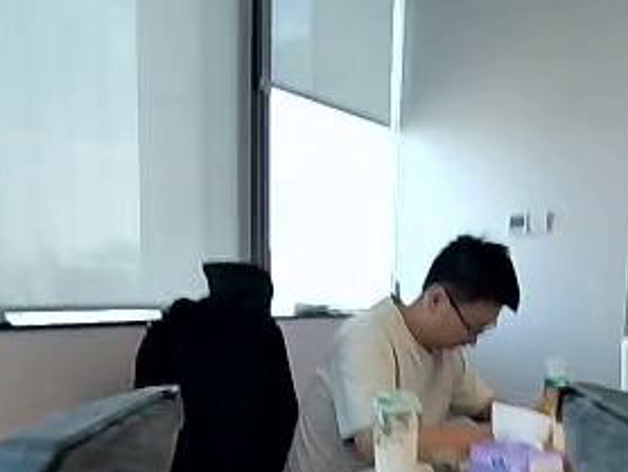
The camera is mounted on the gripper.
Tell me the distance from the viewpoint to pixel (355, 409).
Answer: Looks like 49.5 in.
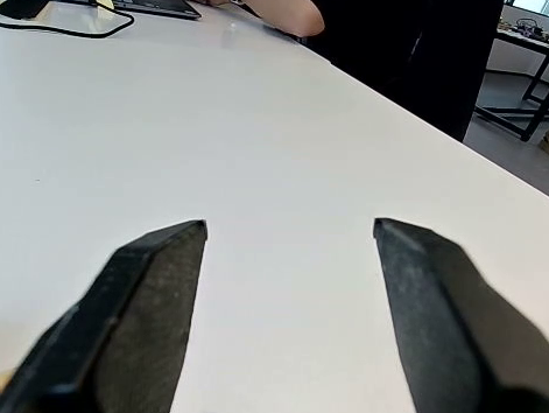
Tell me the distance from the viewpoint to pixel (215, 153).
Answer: Looks like 11.3 in.
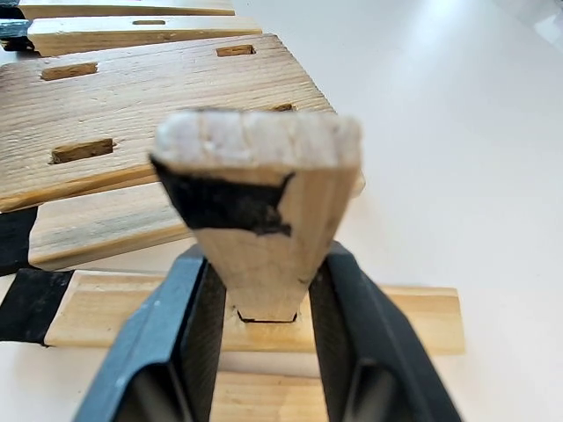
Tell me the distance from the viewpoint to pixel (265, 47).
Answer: Looks like 8.6 in.
